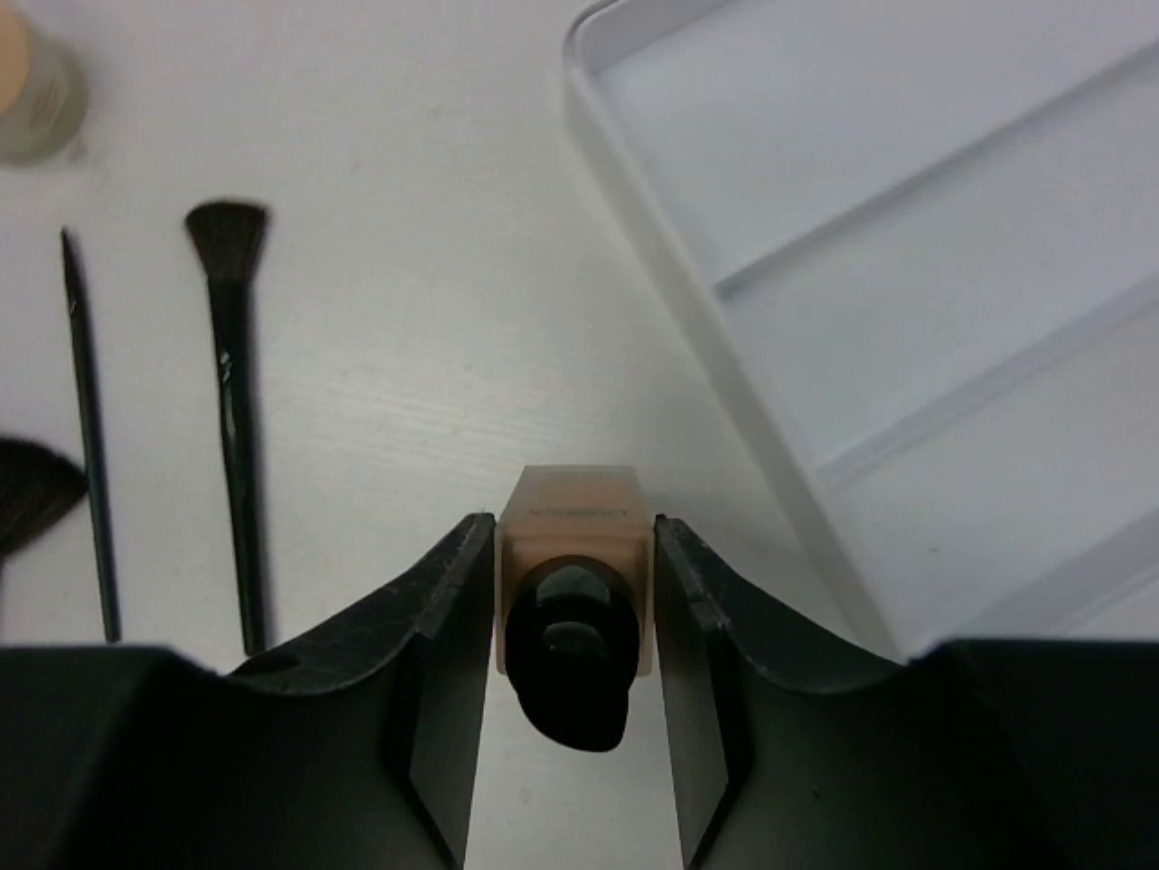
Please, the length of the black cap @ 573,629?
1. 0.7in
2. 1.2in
2
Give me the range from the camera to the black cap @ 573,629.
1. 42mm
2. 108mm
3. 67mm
2
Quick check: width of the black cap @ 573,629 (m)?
0.021m
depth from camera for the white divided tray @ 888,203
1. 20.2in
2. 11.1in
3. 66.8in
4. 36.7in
2
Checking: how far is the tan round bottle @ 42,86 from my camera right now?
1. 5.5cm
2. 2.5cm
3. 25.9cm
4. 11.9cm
3
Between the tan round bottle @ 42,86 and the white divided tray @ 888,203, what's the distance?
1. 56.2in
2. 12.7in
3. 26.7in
2
